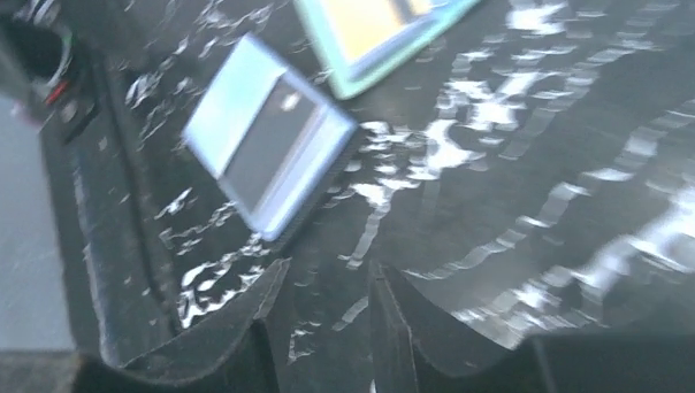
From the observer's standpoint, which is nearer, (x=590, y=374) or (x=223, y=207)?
(x=590, y=374)

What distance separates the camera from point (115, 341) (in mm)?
429

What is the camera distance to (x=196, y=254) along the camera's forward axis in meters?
0.384

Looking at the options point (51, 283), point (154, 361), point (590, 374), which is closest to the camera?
point (590, 374)

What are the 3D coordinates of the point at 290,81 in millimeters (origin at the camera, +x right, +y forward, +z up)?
(-38, 334, 77)

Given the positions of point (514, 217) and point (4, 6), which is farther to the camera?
point (4, 6)

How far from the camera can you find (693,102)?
219 millimetres

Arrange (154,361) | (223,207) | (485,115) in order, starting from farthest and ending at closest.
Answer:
(223,207)
(485,115)
(154,361)

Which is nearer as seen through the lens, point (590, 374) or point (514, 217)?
point (590, 374)

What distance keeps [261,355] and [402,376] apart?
0.025 metres

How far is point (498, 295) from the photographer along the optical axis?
9.90 inches

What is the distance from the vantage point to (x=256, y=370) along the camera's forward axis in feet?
0.257

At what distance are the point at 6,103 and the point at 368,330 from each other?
2.016 ft

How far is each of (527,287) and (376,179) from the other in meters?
0.107

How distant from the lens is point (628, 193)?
0.745ft

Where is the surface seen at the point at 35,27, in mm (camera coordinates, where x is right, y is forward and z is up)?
(-329, 516, 179)

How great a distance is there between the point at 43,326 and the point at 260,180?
0.340m

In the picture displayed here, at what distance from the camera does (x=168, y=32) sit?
0.454 metres

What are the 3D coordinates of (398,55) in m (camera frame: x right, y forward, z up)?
(0.031, 0.305, 0.085)

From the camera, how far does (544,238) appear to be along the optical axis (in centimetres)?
24.4

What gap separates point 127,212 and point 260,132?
0.622 feet

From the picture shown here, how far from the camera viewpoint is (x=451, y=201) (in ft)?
0.898

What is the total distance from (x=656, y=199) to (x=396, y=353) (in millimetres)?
189
